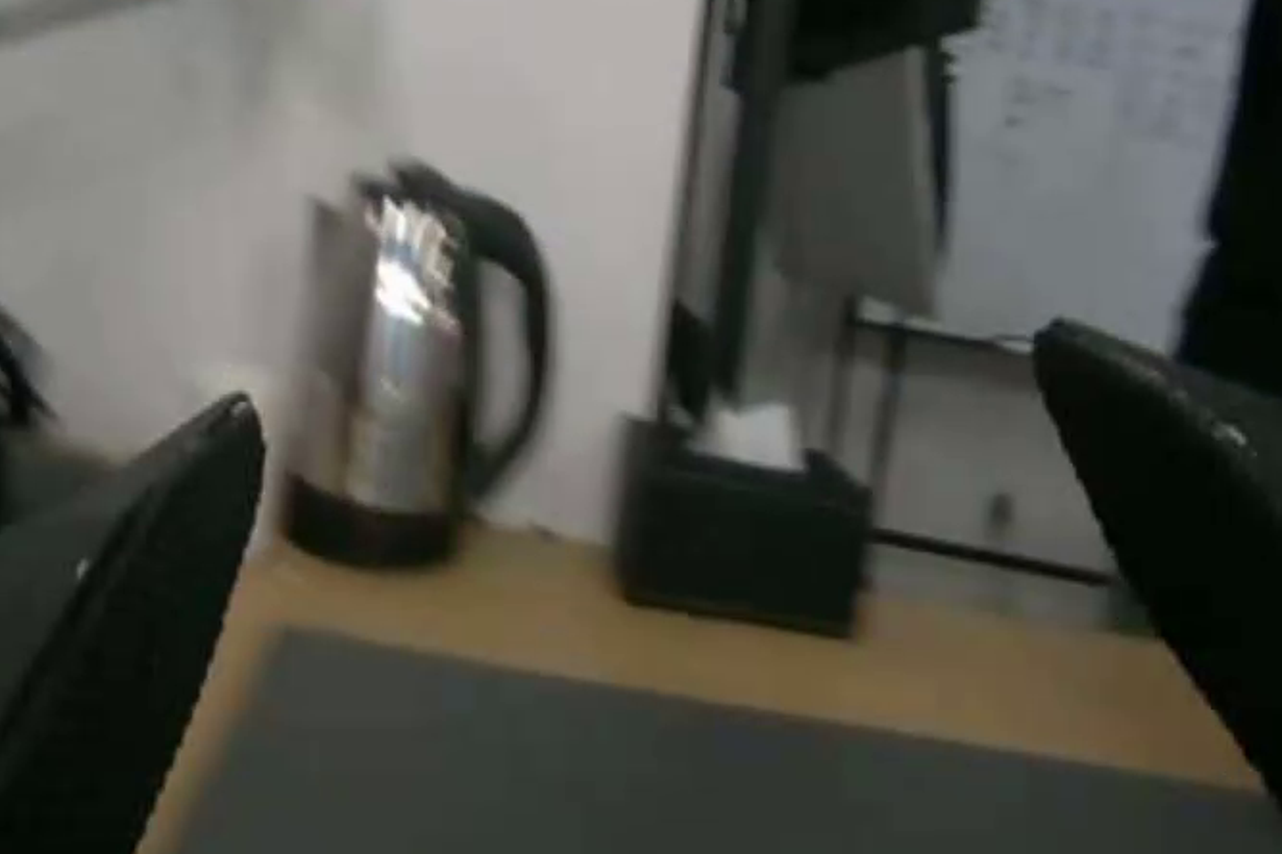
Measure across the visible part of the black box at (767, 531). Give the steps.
Physical size ≈ 20.0 cm
Opposite edges: (618, 508), (865, 547)
Size in pixels = √((865 - 618)² + (547 - 508)²) = 250 px
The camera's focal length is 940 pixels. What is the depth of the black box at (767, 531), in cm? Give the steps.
Distance = focal length × physical size / size in pixels = 940 × 20.0 / 250 = 75.2 cm
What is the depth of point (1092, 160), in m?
2.61
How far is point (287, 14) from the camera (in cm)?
85.3
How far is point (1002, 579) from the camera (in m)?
2.97
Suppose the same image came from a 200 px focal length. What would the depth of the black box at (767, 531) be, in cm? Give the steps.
Distance = focal length × physical size / size in pixels = 200 × 20.0 / 250 = 16.0 cm
